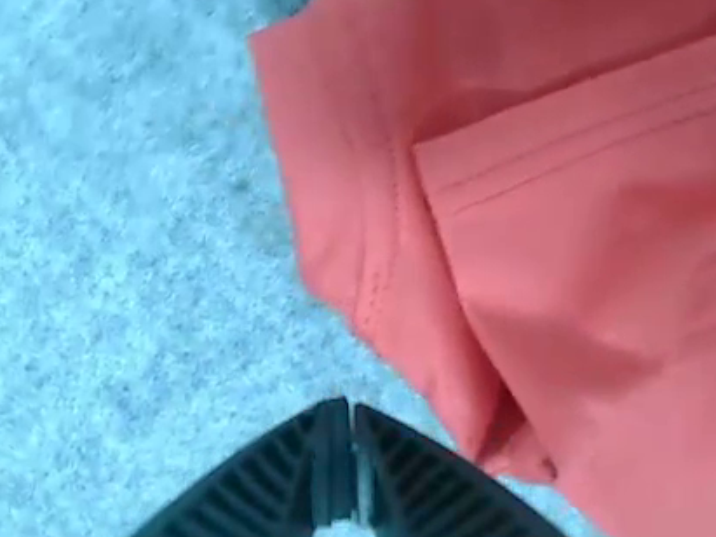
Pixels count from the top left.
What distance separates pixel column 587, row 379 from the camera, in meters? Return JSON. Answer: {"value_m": 0.186}
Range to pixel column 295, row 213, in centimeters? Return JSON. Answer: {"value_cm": 18.1}
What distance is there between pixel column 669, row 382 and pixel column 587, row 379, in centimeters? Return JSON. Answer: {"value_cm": 3.7}
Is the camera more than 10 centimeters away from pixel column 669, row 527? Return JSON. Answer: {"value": true}
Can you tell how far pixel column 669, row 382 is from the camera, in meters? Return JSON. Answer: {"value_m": 0.208}
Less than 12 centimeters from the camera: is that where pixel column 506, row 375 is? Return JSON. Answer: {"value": false}
